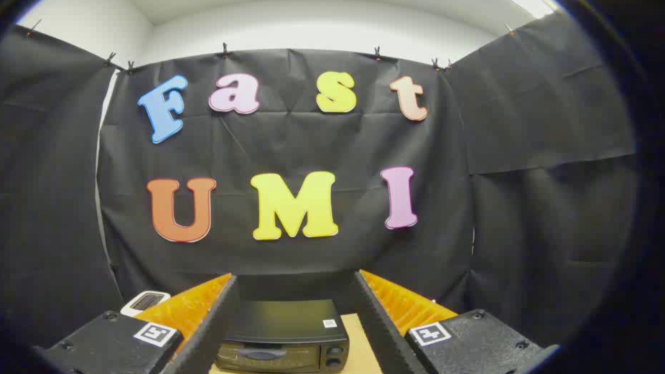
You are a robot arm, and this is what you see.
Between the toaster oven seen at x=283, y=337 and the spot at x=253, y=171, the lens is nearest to the toaster oven seen at x=283, y=337.
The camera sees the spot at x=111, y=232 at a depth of 673 mm.
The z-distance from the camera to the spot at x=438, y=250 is 1018 mm.
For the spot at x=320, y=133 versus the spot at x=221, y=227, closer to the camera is the spot at x=221, y=227.
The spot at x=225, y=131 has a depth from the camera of 930 mm.
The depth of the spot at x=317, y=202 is 972 mm.
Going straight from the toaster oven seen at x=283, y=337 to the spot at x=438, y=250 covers 869 mm.
